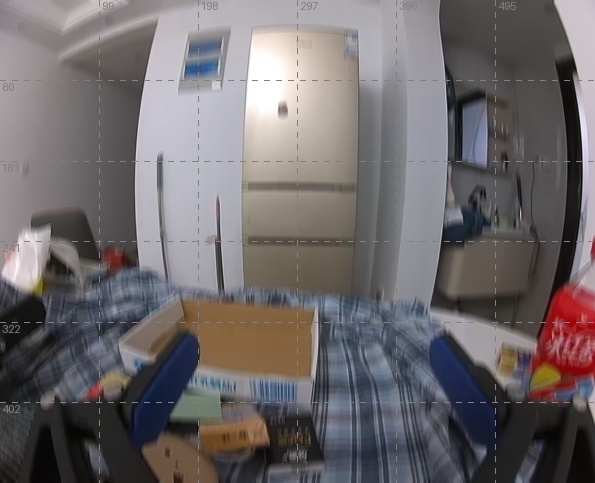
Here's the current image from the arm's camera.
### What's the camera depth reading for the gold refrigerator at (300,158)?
1172 millimeters

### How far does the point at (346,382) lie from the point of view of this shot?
300 millimeters

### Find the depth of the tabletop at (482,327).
418 millimeters

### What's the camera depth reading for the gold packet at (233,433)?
161 millimeters

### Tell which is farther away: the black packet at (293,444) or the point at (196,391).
the point at (196,391)

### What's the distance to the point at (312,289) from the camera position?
1285 millimeters

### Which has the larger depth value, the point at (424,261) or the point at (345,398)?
the point at (424,261)

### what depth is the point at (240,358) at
343 millimeters

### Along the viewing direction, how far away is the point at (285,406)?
259 millimeters

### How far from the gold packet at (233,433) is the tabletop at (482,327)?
479 millimeters

